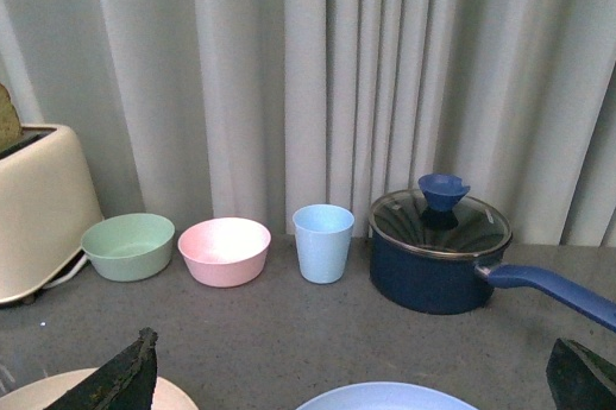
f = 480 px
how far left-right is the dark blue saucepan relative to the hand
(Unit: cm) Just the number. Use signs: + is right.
13.5
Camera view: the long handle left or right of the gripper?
right
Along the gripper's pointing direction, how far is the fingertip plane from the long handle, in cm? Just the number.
25.4
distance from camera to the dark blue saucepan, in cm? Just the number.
52.3
